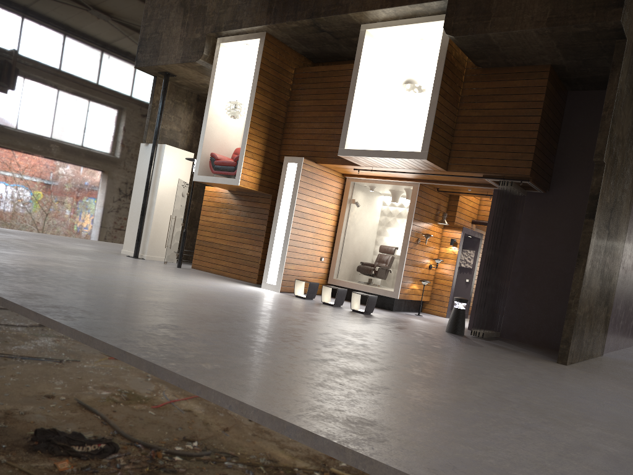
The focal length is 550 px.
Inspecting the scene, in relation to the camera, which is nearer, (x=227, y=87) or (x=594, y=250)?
(x=594, y=250)

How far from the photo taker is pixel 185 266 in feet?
50.1

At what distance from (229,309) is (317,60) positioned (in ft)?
26.7

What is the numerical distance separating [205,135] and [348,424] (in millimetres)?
11010

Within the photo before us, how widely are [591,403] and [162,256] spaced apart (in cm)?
1222

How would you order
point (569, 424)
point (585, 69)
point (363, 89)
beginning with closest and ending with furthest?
1. point (569, 424)
2. point (585, 69)
3. point (363, 89)

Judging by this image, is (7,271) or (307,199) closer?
(7,271)

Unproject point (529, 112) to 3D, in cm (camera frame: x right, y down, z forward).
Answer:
(384, -274, 988)

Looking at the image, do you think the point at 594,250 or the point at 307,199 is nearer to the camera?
the point at 594,250

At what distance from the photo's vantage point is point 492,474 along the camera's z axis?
3130mm

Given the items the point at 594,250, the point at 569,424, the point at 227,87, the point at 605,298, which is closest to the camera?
the point at 569,424

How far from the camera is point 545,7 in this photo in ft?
27.8

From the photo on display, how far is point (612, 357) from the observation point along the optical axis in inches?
447

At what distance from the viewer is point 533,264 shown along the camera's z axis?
10965 mm

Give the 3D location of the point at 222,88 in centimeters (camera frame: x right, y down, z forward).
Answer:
(-233, -436, 1351)

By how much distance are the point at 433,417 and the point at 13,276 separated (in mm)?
6135

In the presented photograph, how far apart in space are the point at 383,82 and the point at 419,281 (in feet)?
14.9

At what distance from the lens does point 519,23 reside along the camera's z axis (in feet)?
28.5

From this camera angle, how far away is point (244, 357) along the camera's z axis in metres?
5.00

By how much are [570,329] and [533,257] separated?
8.72 ft

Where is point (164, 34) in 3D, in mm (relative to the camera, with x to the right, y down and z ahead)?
(-3948, -5971, 14187)

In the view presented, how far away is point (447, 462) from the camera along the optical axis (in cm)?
320

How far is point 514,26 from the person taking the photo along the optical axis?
28.6ft
